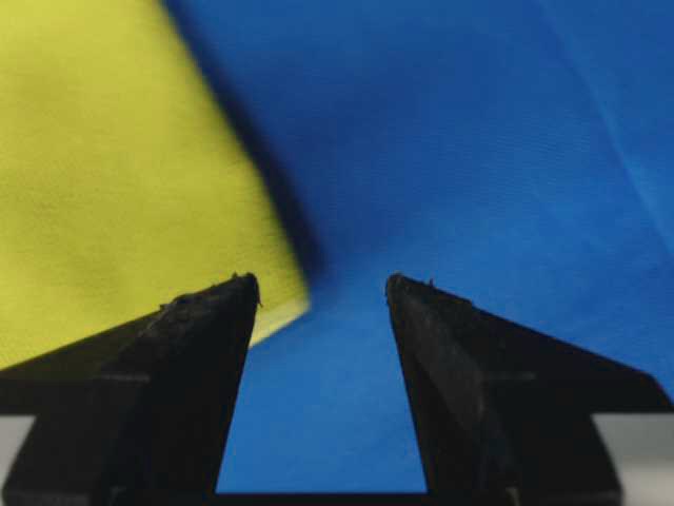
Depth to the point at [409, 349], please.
0.133 metres
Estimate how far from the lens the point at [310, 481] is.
0.231 metres
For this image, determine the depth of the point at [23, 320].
0.219 metres
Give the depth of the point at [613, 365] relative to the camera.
0.090 metres
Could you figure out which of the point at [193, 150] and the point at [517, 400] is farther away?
The point at [193, 150]
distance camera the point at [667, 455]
0.076 metres
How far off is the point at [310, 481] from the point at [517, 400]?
0.164 metres
